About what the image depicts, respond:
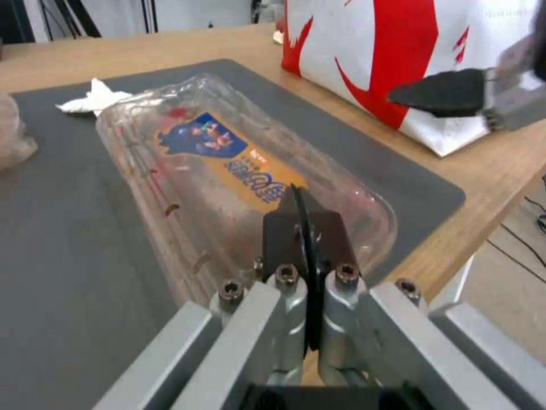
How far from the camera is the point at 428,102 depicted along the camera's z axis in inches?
6.91

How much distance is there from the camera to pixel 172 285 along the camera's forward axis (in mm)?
148

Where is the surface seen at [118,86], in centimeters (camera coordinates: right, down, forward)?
(-19.5, -11.3, 34.5)

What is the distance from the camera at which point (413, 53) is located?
22.7 centimetres

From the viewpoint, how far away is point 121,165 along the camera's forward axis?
8.41 inches

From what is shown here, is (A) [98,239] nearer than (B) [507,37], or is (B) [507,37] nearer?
(A) [98,239]

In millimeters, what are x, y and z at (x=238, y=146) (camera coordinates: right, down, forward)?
(-30, -39, 241)

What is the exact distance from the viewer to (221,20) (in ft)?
9.79

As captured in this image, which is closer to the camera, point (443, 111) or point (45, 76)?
point (443, 111)

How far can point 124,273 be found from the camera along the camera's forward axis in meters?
0.15

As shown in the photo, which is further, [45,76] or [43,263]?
[45,76]

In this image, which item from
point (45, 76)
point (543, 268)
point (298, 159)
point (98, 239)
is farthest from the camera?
point (543, 268)

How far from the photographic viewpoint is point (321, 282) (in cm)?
10.3

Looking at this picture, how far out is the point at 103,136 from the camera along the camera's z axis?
23.8 cm

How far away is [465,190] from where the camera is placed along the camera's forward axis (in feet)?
0.70

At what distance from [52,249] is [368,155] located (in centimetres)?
23.6

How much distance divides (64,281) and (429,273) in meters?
0.20

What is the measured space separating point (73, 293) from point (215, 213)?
84 mm

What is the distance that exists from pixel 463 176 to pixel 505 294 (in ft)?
3.92

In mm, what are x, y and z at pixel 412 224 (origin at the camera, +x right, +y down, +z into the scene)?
(93, 9, 183)

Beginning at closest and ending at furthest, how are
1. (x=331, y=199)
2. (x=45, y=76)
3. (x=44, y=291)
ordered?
(x=44, y=291) → (x=331, y=199) → (x=45, y=76)

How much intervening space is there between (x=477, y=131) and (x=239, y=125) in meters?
0.23

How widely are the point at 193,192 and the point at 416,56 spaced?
0.20 m
